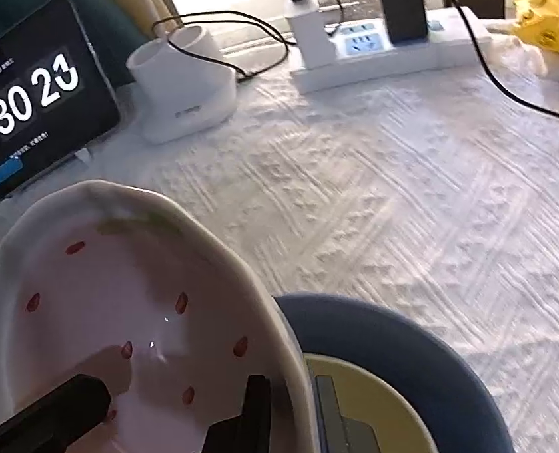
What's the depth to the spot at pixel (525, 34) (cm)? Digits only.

27.0

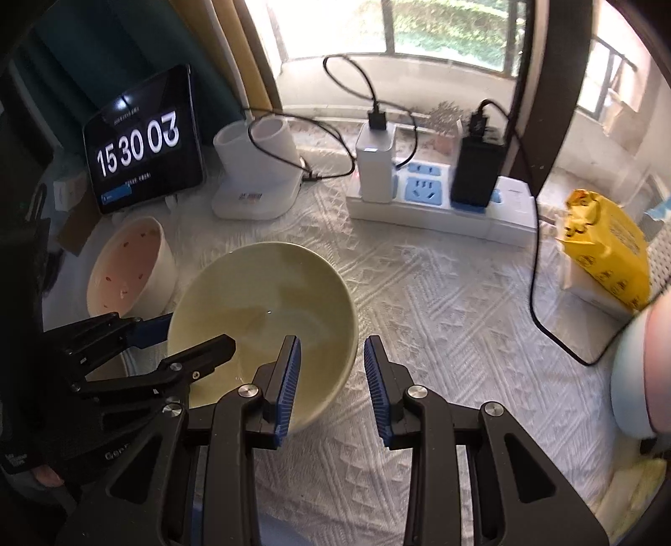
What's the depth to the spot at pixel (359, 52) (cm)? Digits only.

119.2

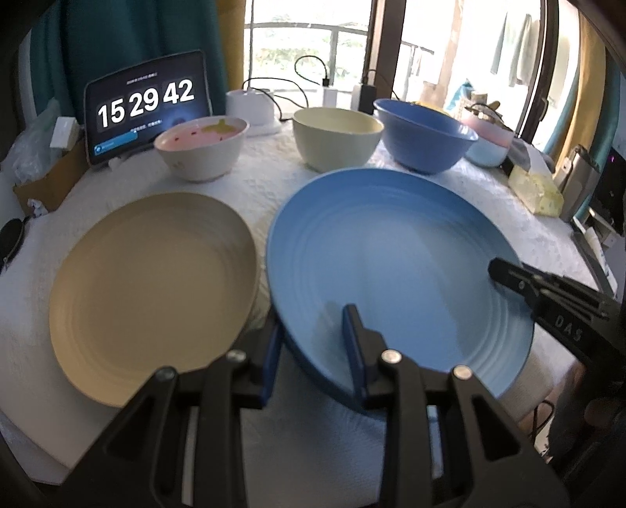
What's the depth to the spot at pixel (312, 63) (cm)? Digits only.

150.4

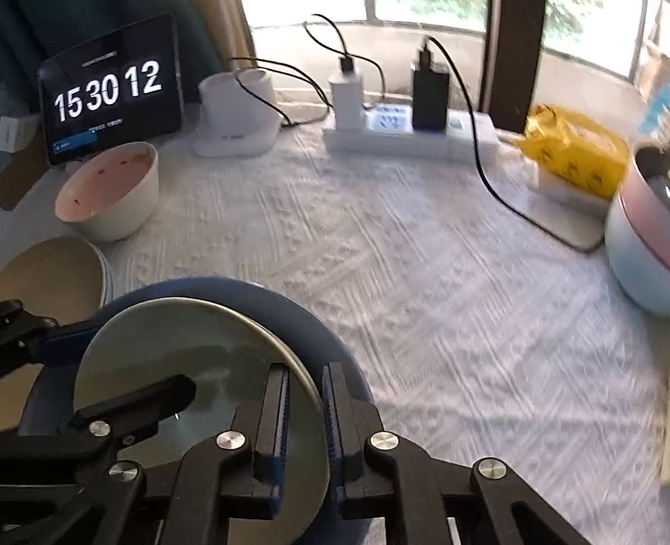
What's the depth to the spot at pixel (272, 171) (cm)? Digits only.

35.0

